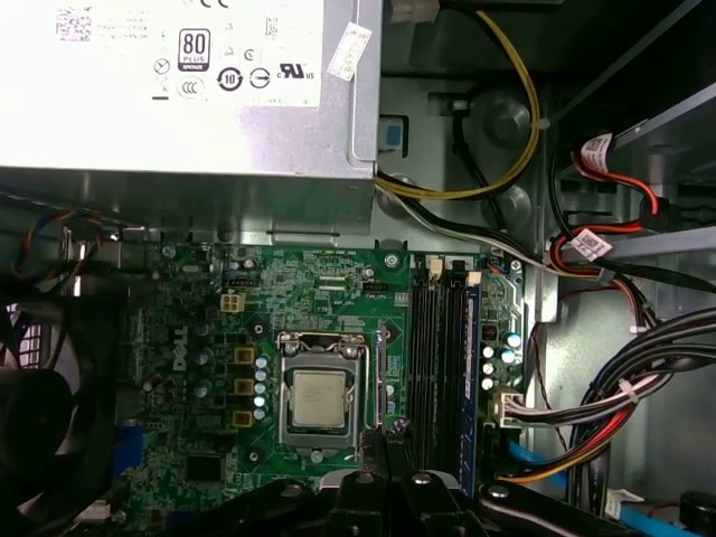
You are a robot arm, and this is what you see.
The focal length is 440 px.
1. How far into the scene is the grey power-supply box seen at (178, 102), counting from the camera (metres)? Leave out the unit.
0.121
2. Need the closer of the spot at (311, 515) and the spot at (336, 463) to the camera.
spot at (311, 515)
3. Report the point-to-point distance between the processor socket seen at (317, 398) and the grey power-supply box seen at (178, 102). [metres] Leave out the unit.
0.181
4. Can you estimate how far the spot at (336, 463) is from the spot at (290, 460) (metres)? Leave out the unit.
0.027
